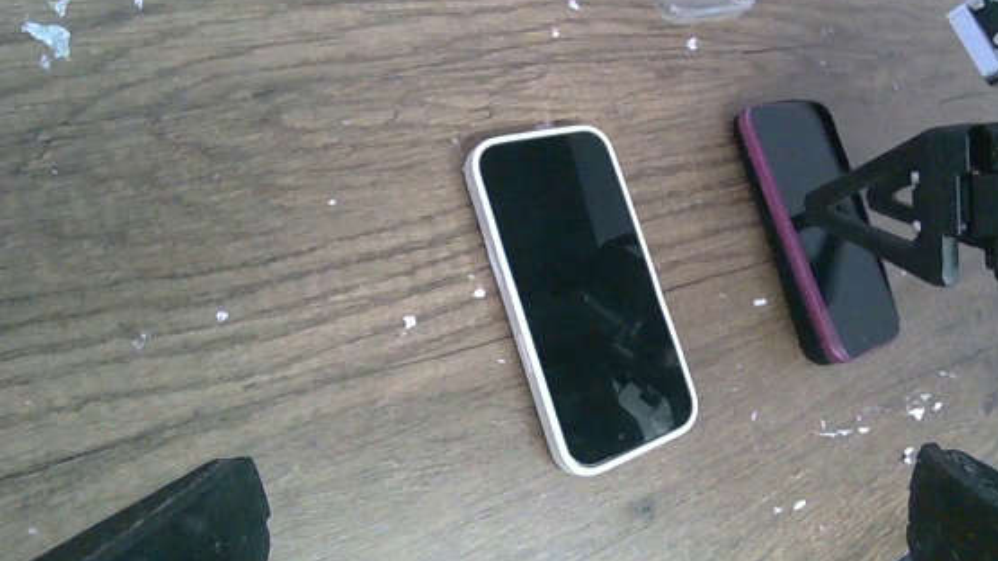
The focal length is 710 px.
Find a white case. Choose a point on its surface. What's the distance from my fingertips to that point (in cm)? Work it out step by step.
Where the fingertips would meet: pixel (587, 496), depth ≈ 9.5 cm
White case: pixel (522, 333), depth ≈ 29.6 cm
Ahead = object depth - fingertip depth = 29.6 - 9.5 = 20.1 cm
Right of the fingertips ≈ -2.6 cm
Down from the fingertips ≈ 0.4 cm
Total distance = √(ahead² + right² + down²) = √(20.1² + (-2.6)² + 0.4²) = 20.3 cm
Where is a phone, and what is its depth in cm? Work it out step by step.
Position in the image: (605, 367)
Edges: (530, 133), (634, 456)
Span in pixels = √((634 - 530)² + (456 - 133)²) = 339 px
True span ≈ 15.1 cm
Depth = focal length × true span / span in pixels = 710 × 15.1 / 339 = 31.6 cm
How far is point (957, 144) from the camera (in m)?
0.286
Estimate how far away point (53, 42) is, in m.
0.249
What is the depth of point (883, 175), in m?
0.316
